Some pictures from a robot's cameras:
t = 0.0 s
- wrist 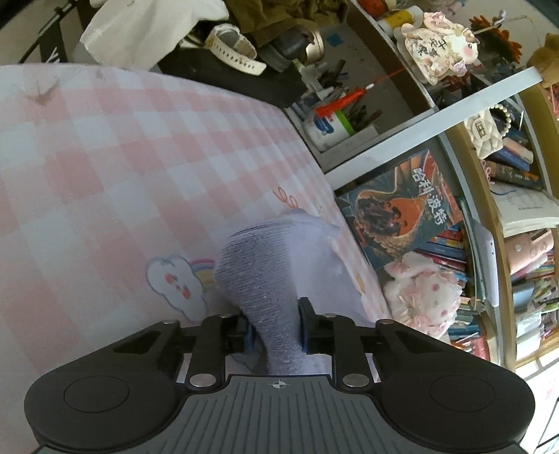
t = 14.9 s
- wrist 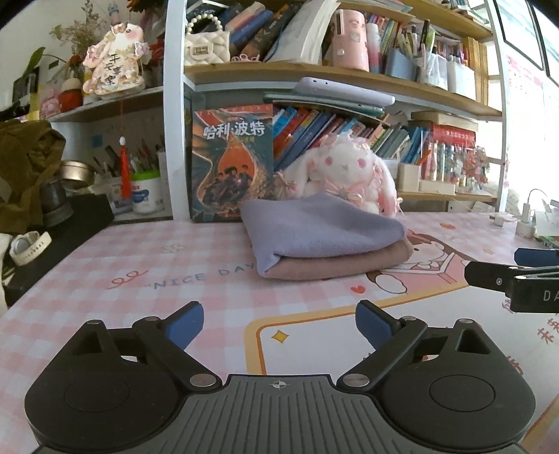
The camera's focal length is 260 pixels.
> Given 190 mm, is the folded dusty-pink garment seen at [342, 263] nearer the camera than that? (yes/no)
No
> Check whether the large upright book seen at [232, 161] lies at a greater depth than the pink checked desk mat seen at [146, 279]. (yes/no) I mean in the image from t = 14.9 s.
Yes
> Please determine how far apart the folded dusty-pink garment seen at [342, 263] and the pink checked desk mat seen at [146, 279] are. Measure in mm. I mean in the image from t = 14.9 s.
244 mm
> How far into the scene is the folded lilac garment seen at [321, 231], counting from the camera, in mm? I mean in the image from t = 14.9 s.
299 mm
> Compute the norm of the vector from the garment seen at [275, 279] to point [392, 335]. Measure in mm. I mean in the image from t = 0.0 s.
61 mm
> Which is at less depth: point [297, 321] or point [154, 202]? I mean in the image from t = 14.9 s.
Point [297, 321]
